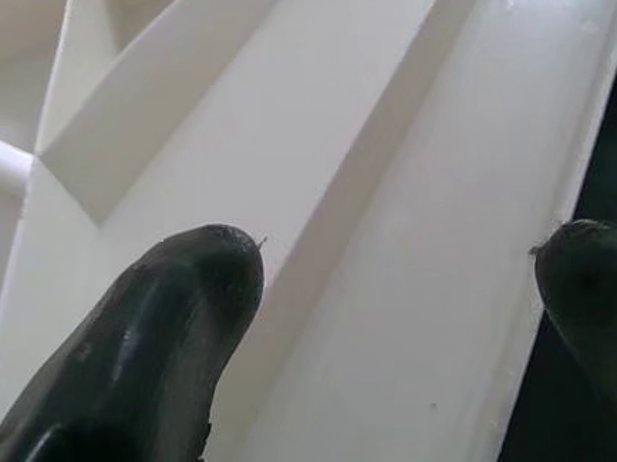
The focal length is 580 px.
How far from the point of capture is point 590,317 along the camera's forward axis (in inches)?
3.26

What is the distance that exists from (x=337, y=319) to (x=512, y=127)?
3.20 inches

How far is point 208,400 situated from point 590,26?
180mm

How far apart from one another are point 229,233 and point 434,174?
0.089 m

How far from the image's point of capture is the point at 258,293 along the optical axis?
102 millimetres

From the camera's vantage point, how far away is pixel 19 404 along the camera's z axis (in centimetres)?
6.1

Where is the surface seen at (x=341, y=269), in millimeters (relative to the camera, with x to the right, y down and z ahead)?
(9, 10, 154)

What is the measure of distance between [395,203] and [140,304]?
0.106m

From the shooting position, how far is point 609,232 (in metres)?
0.083

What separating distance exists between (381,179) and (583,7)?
0.102 m

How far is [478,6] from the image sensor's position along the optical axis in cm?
19.8

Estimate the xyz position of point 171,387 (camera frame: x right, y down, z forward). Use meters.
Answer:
(-0.015, 0.017, 0.066)

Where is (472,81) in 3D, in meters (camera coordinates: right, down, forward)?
(0.053, -0.048, 0.183)

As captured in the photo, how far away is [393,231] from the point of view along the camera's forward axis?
0.521 ft

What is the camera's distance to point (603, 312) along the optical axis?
0.079 metres

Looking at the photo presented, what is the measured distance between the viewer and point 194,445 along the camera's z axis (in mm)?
77

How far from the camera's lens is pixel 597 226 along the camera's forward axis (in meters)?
0.087
